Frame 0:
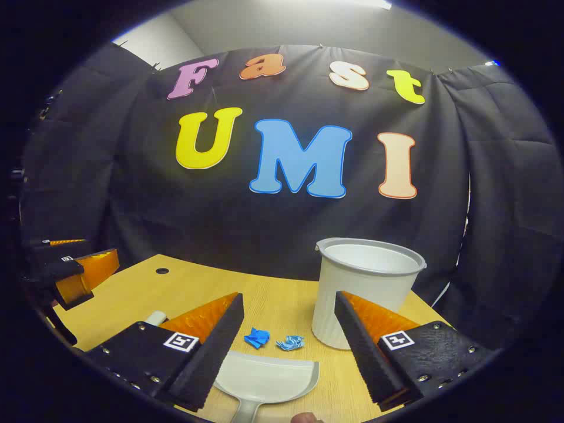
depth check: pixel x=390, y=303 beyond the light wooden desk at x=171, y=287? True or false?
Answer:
false
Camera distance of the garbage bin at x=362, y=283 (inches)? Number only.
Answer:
9.7
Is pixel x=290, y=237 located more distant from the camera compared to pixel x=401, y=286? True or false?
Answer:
true
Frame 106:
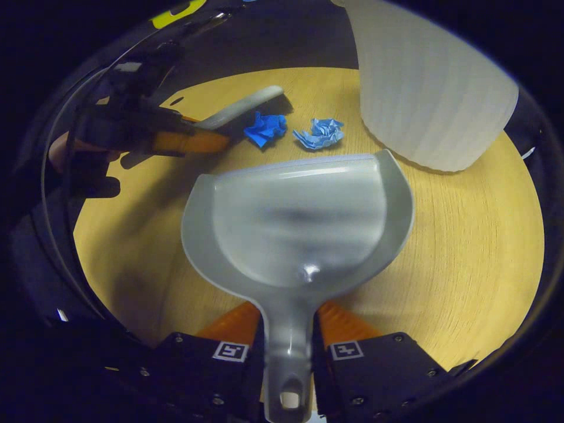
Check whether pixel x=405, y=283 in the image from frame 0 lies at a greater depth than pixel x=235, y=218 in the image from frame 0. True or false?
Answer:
false
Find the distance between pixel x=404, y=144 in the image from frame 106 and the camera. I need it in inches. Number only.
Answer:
6.3
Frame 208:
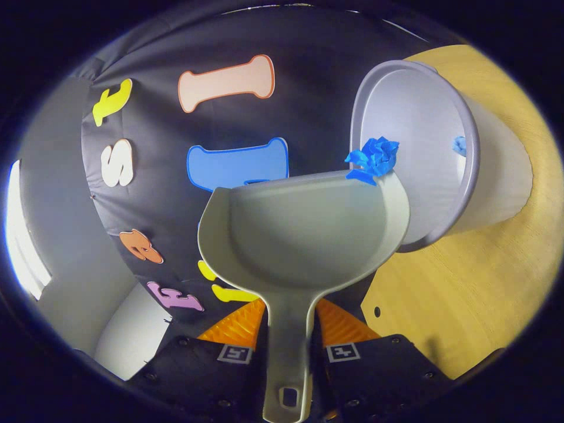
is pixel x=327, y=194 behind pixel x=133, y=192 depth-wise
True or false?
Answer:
false
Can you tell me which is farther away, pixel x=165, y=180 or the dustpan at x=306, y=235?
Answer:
pixel x=165, y=180
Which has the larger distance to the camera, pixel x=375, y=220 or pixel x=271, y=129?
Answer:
pixel x=271, y=129
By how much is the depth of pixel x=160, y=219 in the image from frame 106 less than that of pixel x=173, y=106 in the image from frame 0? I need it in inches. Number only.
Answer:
14.2
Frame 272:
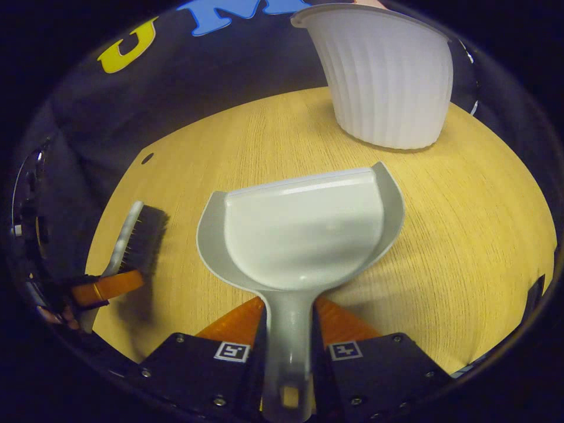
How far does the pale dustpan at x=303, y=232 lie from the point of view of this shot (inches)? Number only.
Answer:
6.5
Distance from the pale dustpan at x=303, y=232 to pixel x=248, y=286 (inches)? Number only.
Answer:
2.8
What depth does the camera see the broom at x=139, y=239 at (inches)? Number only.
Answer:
7.6
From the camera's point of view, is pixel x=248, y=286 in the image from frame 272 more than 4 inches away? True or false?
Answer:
true
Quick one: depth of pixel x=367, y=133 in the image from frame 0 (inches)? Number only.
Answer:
21.5
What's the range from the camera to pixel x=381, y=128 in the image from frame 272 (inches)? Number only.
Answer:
6.7
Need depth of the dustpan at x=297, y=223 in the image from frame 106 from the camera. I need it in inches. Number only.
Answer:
6.7
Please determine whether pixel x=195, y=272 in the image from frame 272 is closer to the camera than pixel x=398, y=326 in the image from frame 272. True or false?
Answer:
false
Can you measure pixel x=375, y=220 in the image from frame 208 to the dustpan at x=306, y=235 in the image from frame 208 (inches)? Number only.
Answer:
2.5
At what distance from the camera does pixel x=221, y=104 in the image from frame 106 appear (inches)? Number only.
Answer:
12.6
